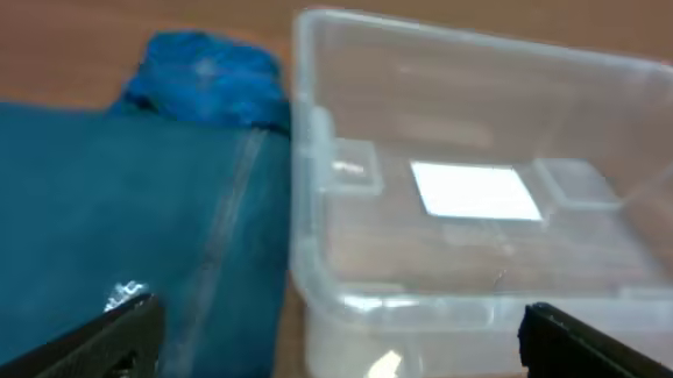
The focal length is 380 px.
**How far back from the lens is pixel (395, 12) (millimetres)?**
571 mm

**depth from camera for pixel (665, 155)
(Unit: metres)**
0.390 m

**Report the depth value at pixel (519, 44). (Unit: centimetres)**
35.2 cm

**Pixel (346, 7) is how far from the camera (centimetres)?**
56.3 cm

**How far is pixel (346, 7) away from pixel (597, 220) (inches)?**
17.3 in

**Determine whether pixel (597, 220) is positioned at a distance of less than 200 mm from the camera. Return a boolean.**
false

